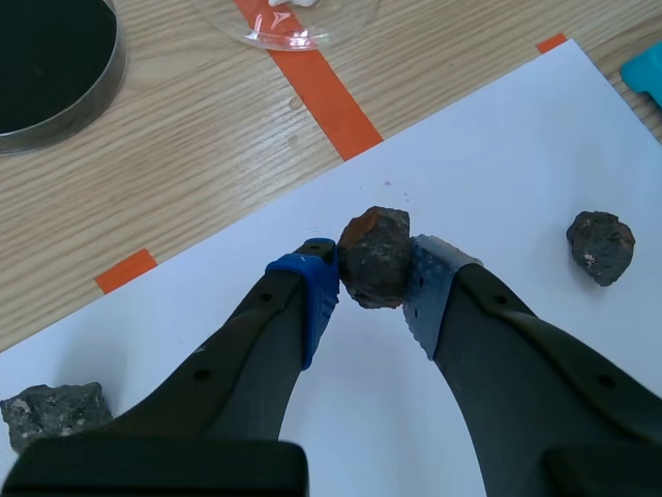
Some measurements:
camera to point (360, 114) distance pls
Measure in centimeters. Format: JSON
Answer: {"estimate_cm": 17.2}
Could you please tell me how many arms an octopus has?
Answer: Eight arms
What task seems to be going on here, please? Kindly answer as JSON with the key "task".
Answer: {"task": "picking up or moving rock samples"}
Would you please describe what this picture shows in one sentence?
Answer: A gripper with blue and grey fingertips holds a dark, reddish-brown rock above a white sheet on a wooden surface marked with orange tape, with two more dark rocks lying nearby.
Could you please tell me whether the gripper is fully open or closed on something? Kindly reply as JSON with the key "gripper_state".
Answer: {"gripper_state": "closed on an object"}
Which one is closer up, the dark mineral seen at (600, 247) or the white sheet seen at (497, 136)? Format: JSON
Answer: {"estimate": "dark mineral"}
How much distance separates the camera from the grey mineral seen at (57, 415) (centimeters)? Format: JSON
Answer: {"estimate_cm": 11.1}
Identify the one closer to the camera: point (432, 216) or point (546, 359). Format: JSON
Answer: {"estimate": "point (546, 359)"}
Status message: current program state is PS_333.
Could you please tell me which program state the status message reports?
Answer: PS_333
